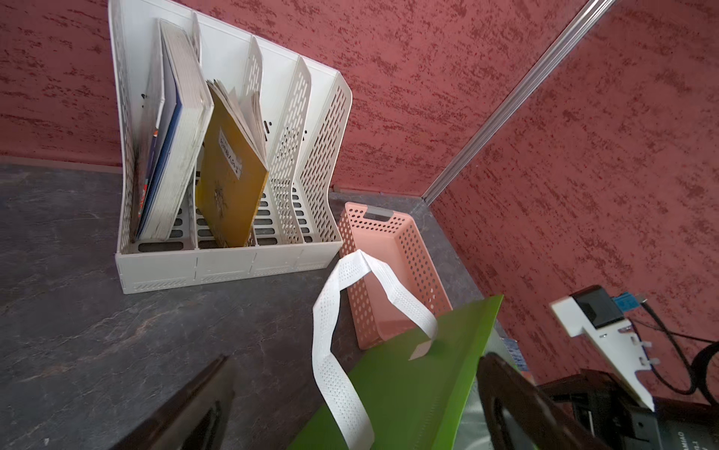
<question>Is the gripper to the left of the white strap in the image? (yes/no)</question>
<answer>no</answer>
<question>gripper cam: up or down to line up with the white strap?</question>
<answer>down</answer>
